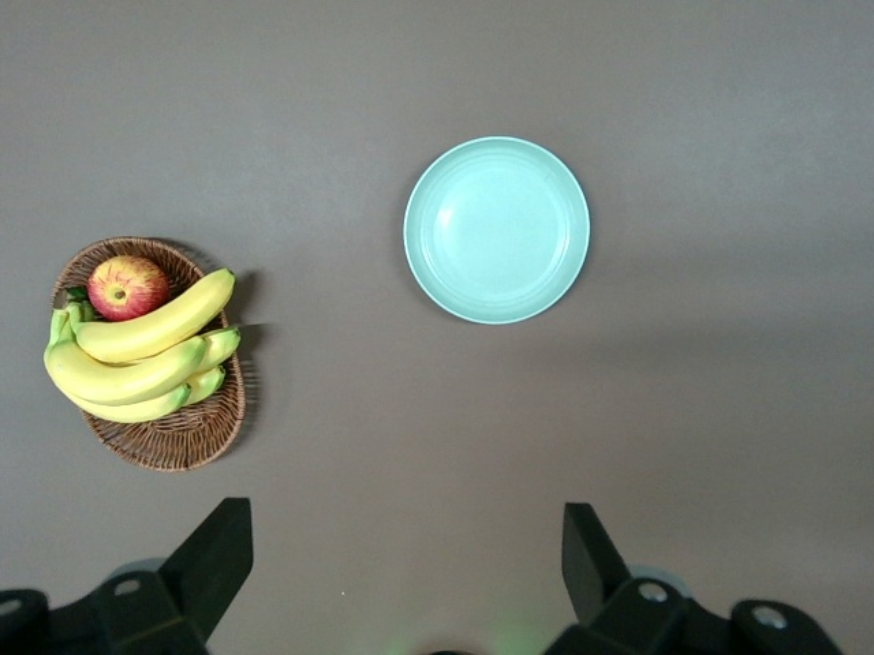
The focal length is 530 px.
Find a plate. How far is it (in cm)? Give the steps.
Position in the image: (496, 221)
Endpoints: (496, 137), (496, 324)
Span in the image = 324 - 137 = 187 px
Physical span: about 19.9 cm
Distance = focal length * physical span / span in the image = 530 * 19.9 / 187 = 56.4 cm
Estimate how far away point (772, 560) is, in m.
0.661
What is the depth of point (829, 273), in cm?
58.9
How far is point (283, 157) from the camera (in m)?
0.580
